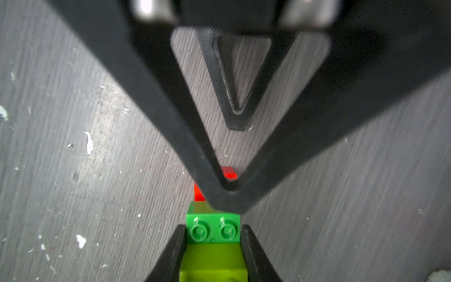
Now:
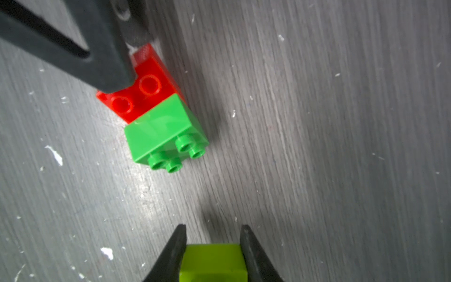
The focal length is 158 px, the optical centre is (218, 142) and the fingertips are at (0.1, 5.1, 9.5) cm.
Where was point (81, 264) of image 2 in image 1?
[49, 238]
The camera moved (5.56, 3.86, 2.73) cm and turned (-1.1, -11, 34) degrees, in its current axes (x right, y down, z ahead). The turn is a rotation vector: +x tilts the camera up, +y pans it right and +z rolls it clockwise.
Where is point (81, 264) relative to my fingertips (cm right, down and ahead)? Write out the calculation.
In image 1: (49, 238)
Lens distortion: small
With the camera's turn undone = (49, 238) rotated by (1.1, 11, -34) degrees = (170, 282)
Shift in x = 170 - 81 = 89 px
Pixels from centre = 170 - 218 = -48 px
Depth = (focal length * move right - pixels from centre * move ahead) / shift = (158 * 5.56 - (-48) * 2.73) / 89 = (878.48 - (-131.04)) / 89 = 1009.52 / 89 = 11.3 cm
Right of the camera: about -9.8 cm
Down from the camera: about 8.2 cm
From the fingertips = (right, down, depth) - fingertips = (-9.8, 8.2, 11.3) - (0.1, 5.1, 9.5) = (-9.9, 3.1, 1.8) cm
Between the fingers? no
